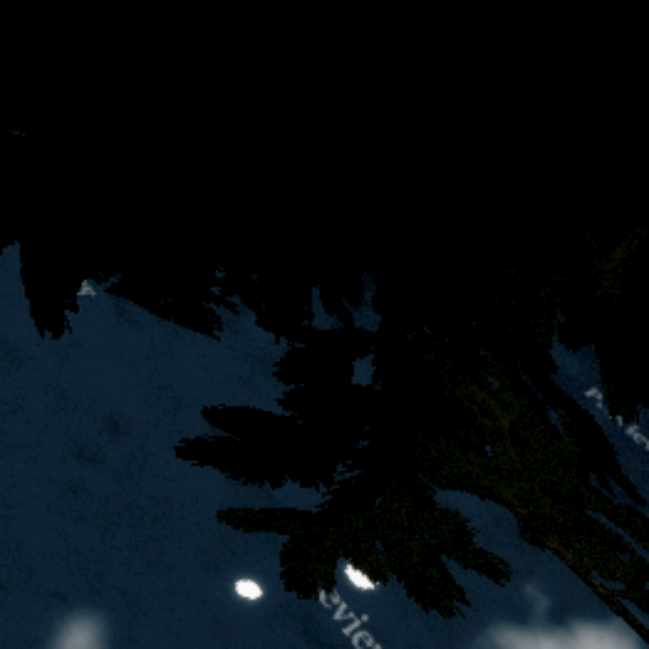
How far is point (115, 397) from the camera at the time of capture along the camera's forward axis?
4.03 meters

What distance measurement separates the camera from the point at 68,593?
323 centimetres

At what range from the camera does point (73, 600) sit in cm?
321

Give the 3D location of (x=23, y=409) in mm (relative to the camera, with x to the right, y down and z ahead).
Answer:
(-1358, 407, 3834)

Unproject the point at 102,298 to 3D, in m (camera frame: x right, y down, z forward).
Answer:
(-1.19, -0.13, 4.55)

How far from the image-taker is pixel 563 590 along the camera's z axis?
3875mm

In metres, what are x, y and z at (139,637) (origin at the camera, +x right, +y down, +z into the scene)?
(-0.69, 1.22, 3.16)

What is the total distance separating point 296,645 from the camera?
10.8ft

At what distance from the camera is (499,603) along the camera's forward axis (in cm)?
371

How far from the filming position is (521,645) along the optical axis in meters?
3.57

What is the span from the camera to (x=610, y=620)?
382 centimetres

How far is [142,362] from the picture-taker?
4260 mm
